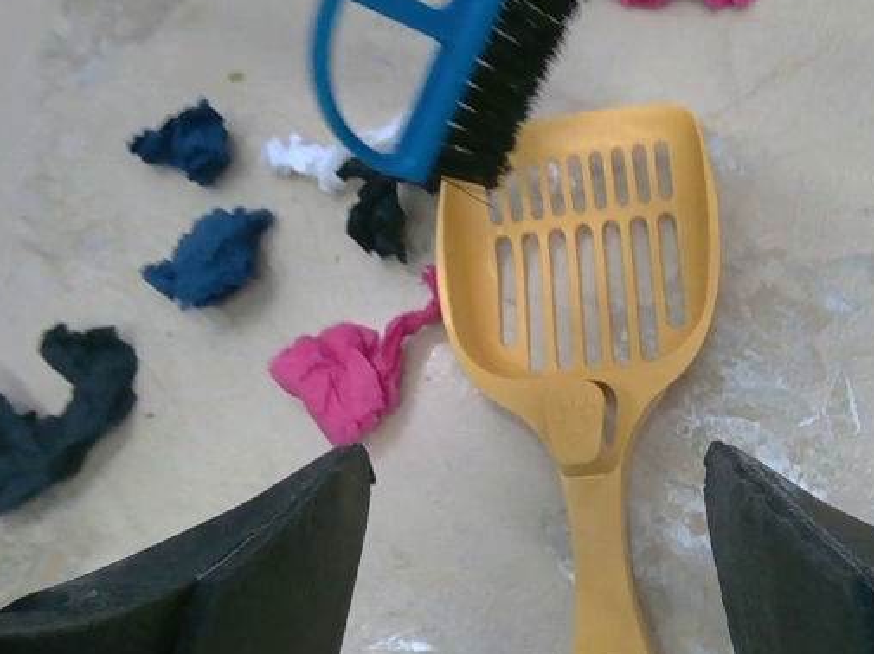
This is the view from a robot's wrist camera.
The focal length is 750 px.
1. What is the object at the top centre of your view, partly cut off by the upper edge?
It is a brush with dark bristles.
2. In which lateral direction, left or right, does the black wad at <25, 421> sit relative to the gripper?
Left.
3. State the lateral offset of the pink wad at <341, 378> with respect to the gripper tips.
Left by 0.08 m.
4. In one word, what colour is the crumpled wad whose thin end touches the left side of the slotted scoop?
Pink
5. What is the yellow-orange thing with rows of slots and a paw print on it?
A litter scoop
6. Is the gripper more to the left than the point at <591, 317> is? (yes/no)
Yes.
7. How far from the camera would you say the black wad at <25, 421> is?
0.34 m.
